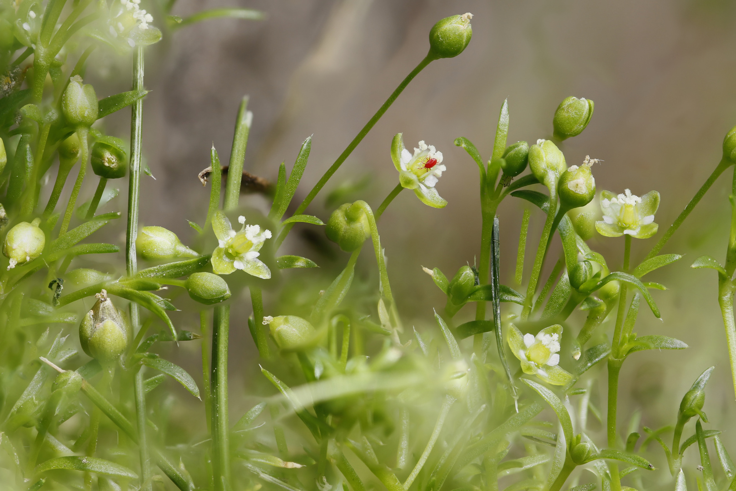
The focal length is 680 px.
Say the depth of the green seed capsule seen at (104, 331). 2.5 cm.
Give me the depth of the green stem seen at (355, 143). 2.9 cm.
